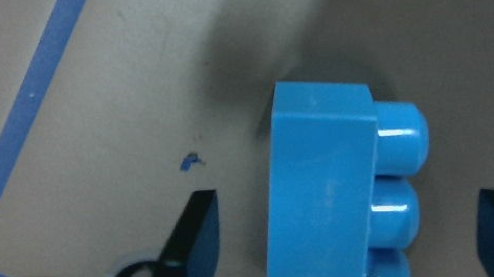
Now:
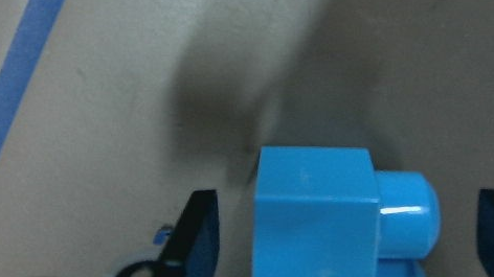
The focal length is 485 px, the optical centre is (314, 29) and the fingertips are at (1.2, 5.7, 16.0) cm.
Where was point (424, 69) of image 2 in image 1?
[416, 13]
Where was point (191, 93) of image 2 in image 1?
[215, 34]
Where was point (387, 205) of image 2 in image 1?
[384, 128]
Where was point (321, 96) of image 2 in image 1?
[328, 38]
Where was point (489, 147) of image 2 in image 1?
[472, 85]
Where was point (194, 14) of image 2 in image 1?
out of view
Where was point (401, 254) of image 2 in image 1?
[395, 170]
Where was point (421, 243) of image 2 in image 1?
[412, 159]
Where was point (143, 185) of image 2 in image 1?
[173, 116]
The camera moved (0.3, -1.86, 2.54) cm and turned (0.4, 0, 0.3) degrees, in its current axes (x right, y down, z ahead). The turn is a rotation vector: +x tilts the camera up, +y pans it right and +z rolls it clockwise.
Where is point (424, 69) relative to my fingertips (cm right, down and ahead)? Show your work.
Match in image 1: (416, 13)
Lens distortion: small
With the camera's turn undone = (416, 13) rotated by (-0.4, 0, -0.3) degrees = (416, 16)
Parallax in y = 16 - 69 = -53 px
Pixels from centre = 16 - 29 = -13 px
Depth = (focal length * move down - pixels from centre * move ahead) / parallax = (485 * (-1.86) - (-13) * 2.54) / (-53) = (-902.1 - (-33.02)) / (-53) = -869.08 / (-53) = 16.4 cm
Right of the camera = (x - centre x) * depth / focal length = (424 - 314) * 16.4 / 485 = 3.7 cm
Down from the camera = (y - centre y) * depth / focal length = (69 - 29) * 16.4 / 485 = 1.4 cm
From the fingertips = (right, down, depth) - fingertips = (3.7, 1.4, 16.4) - (1.2, 5.7, 16.0) = (2.5, -4.3, 0.4) cm
Between the fingers? no
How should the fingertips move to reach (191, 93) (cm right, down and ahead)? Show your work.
Match in image 1: (215, 34)
Lens distortion: small
With the camera's turn undone = (215, 34) rotated by (-0.4, 0, -0.3) degrees = (215, 38)
Parallax in y = 38 - 93 = -55 px
Pixels from centre = 38 - 29 = 9 px
Depth = (focal length * move down - pixels from centre * move ahead) / parallax = (485 * (-1.86) - 9 * 2.54) / (-55) = (-902.1 - 22.86) / (-55) = -924.96 / (-55) = 16.8 cm
Right of the camera = (x - centre x) * depth / focal length = (191 - 314) * 16.8 / 485 = -4.3 cm
Down from the camera = (y - centre y) * depth / focal length = (93 - 29) * 16.8 / 485 = 2.2 cm
From the fingertips = (right, down, depth) - fingertips = (-4.3, 2.2, 16.8) - (1.2, 5.7, 16.0) = (-5.5, -3.5, 0.8) cm
Between the fingers? no
